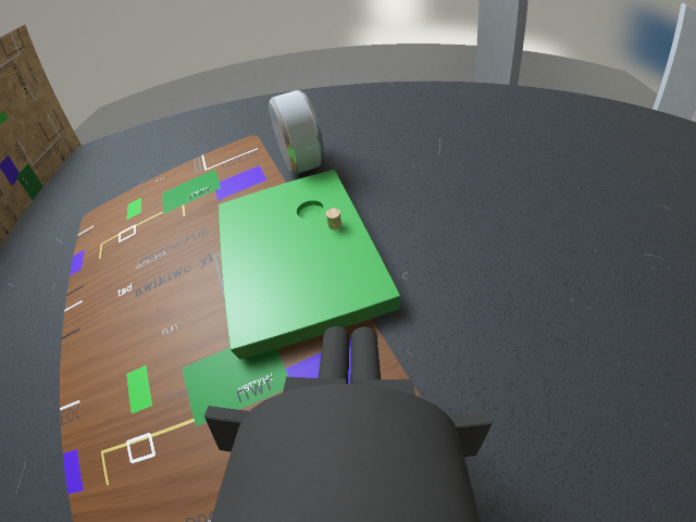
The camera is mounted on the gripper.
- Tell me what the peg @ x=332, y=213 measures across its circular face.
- 11 millimetres
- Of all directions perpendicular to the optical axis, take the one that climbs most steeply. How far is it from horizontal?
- 40 degrees
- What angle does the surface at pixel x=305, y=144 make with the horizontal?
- 82 degrees
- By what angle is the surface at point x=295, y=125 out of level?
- 55 degrees
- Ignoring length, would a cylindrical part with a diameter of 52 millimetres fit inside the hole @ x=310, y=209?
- no
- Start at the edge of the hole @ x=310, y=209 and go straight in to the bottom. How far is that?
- 6 millimetres
